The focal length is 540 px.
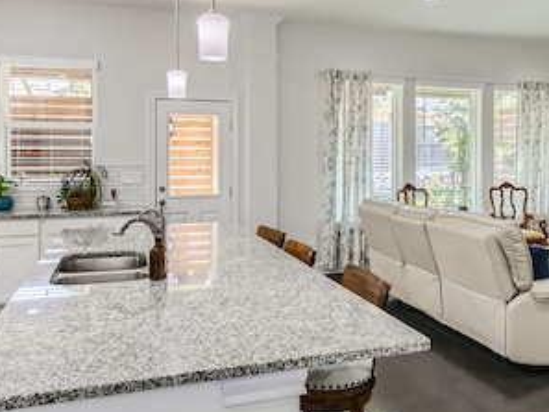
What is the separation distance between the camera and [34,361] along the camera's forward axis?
1547 mm

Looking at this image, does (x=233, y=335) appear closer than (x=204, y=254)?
Yes

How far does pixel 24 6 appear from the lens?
5.30m

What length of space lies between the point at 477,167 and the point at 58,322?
6264 millimetres

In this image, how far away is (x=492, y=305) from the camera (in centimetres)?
371

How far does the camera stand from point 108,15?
217 inches

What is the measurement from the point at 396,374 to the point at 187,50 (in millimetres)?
3866

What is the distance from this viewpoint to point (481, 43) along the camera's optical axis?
6914 mm

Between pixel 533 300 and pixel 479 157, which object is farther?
pixel 479 157

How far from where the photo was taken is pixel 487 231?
3.53 m

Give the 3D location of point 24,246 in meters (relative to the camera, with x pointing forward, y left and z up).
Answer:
(5.02, 2.18, -0.33)

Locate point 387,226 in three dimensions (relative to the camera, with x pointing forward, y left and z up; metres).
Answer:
(4.90, -1.04, -0.17)

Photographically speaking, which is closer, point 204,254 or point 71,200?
point 204,254

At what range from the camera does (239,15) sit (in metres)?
5.79

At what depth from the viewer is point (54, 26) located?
5388 millimetres

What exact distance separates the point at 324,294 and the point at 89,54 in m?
4.36

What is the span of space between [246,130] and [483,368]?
11.2 ft

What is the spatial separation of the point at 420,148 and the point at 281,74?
2076mm

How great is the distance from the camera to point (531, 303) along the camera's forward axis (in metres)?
3.52

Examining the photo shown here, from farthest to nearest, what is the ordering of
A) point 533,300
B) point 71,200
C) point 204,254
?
point 71,200 > point 533,300 > point 204,254

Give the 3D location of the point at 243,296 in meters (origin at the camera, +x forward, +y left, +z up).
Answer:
(2.13, 0.11, -0.34)

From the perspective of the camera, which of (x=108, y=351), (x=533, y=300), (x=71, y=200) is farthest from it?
(x=71, y=200)

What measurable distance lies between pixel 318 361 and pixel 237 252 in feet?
4.99
